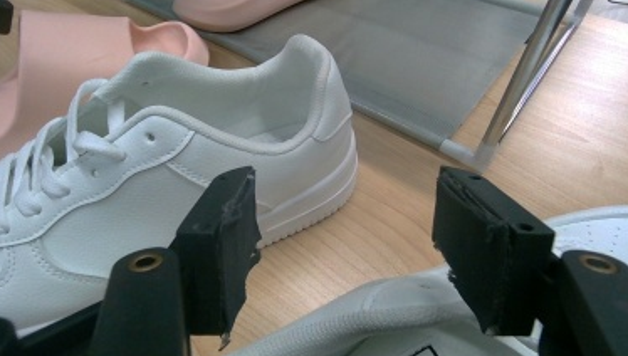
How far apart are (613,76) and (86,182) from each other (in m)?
0.423

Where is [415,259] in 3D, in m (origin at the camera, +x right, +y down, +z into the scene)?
(0.062, 0.050, 0.224)

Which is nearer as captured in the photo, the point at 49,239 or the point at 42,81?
the point at 49,239

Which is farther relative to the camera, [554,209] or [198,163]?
[554,209]

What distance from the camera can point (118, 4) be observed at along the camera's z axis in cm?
44.9

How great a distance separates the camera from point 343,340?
0.371 feet

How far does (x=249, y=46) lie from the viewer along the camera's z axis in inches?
14.48

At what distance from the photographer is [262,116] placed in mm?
248

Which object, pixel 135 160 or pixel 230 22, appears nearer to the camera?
pixel 135 160

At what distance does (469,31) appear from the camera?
0.380m

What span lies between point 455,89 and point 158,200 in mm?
263

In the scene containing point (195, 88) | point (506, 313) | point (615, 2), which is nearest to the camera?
point (506, 313)

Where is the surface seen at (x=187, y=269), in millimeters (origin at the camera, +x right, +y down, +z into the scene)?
(-24, 17, 69)

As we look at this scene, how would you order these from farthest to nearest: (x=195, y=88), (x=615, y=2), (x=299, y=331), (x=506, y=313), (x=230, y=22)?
(x=615, y=2) → (x=230, y=22) → (x=195, y=88) → (x=299, y=331) → (x=506, y=313)

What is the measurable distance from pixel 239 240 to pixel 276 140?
180mm

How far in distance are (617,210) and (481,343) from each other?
107 mm

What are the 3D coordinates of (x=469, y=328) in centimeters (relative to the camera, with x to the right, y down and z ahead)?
(5.6, 5.4, 13.1)

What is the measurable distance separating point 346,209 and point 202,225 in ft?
0.603

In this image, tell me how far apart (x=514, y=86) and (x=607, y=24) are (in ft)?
0.937

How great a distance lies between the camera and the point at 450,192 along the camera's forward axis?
93 millimetres

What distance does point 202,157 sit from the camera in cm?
16.7

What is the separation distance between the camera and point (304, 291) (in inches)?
8.42

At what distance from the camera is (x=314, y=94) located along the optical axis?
0.189 m
